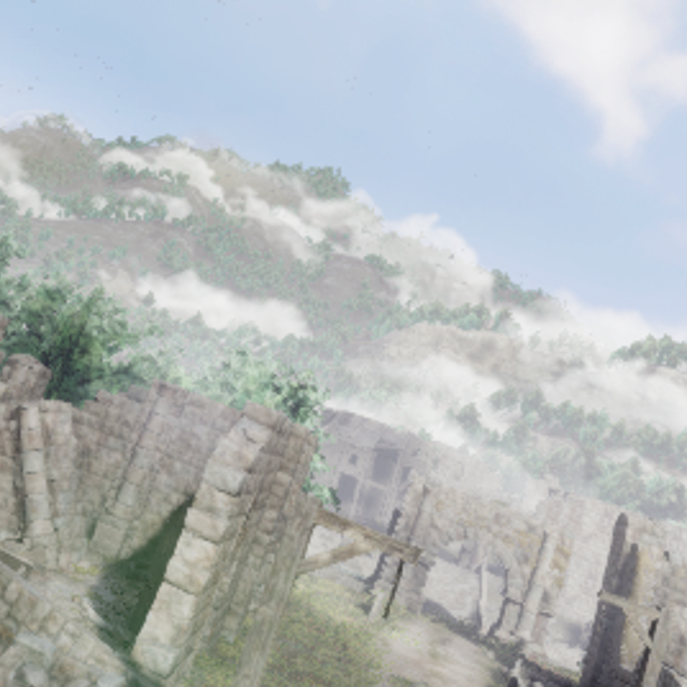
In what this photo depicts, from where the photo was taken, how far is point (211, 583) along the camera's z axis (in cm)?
1649

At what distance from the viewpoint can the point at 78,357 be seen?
110 ft

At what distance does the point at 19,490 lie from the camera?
22788mm

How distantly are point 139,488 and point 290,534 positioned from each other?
19.0 meters

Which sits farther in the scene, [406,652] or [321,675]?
[406,652]

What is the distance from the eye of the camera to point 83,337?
3362 cm

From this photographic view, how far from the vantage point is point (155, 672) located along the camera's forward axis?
1453 centimetres

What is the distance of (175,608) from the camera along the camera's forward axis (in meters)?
15.1

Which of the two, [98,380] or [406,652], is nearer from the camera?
[406,652]

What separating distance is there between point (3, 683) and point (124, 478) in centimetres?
1906

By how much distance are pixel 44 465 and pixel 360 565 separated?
45.2m

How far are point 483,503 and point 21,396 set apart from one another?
2312 centimetres

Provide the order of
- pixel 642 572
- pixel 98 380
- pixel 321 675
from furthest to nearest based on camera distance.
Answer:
pixel 98 380 > pixel 642 572 > pixel 321 675

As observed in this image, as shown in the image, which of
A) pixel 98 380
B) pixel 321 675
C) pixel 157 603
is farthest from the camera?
pixel 98 380

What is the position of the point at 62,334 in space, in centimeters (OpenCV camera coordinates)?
(-1116, -34, 3095)

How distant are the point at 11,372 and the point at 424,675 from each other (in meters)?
16.9

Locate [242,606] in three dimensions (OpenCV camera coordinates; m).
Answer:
(-2.86, 6.89, 22.10)

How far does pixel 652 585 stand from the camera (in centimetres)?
3072

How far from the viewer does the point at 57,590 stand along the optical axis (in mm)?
20058

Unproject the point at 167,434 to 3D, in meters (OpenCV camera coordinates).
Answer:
(-6.20, 3.10, 27.88)

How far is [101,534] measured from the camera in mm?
26823

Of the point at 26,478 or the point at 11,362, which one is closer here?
the point at 26,478

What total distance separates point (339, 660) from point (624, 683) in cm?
976
